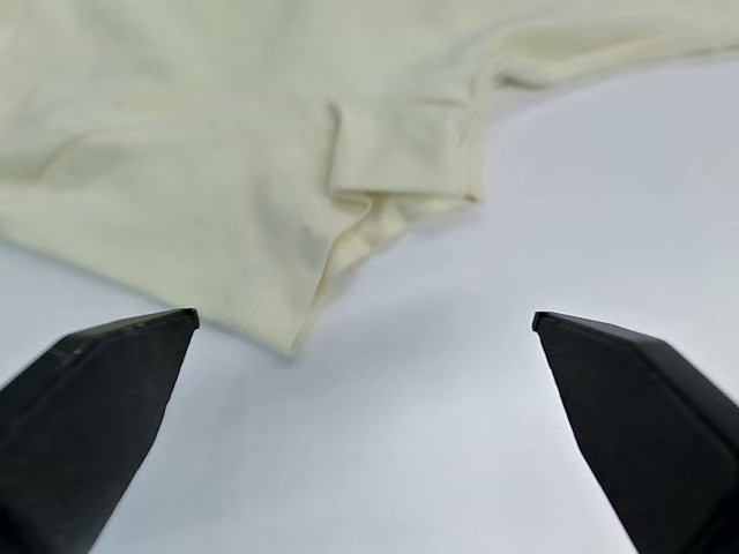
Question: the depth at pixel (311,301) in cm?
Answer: 14.5 centimetres

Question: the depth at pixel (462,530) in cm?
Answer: 13.5 centimetres

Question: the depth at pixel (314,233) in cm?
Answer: 14.5 centimetres

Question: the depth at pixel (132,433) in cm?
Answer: 7.3 centimetres

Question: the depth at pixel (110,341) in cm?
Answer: 6.7 centimetres

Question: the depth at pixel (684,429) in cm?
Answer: 5.4 centimetres

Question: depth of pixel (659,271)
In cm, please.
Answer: 16.4 centimetres

